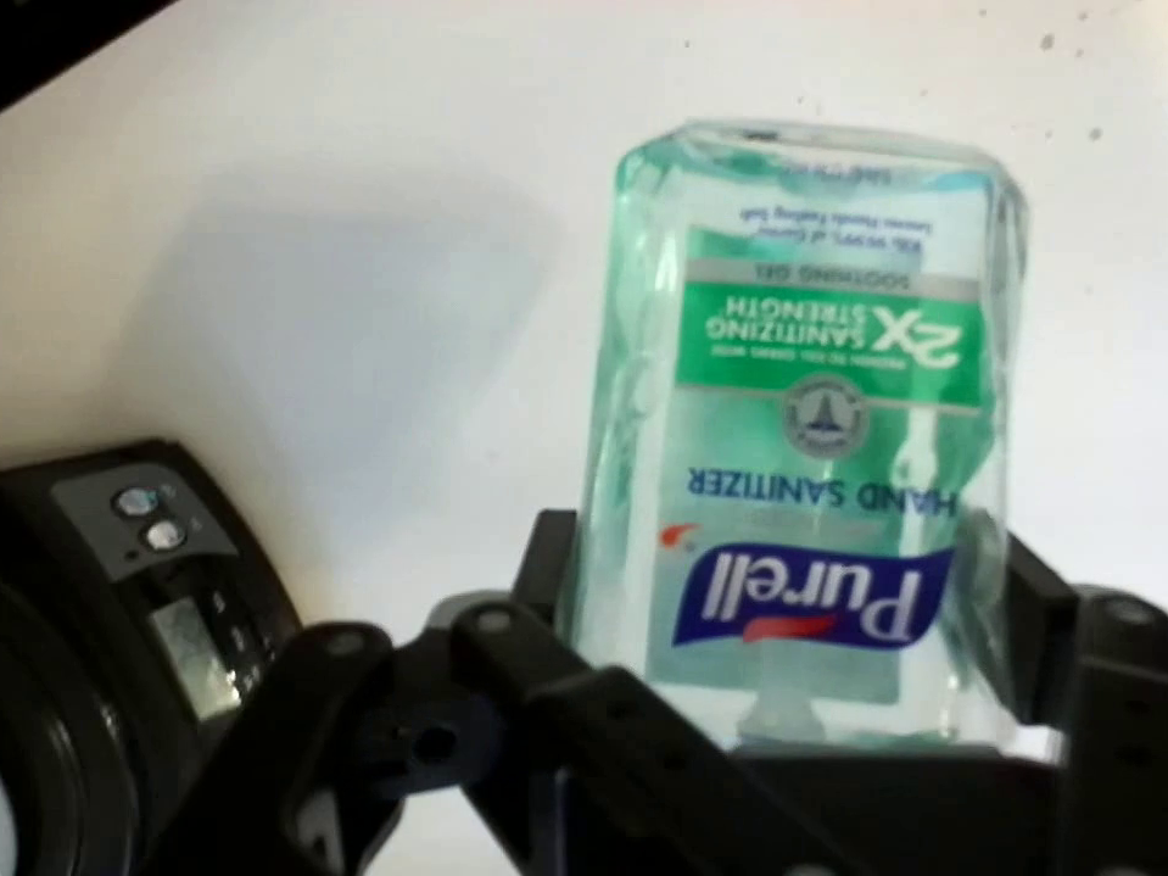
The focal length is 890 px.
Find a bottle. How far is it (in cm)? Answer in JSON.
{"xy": [789, 551], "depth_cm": 13.9}
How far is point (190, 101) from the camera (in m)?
0.281
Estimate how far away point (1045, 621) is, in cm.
12.8
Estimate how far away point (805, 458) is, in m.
0.139
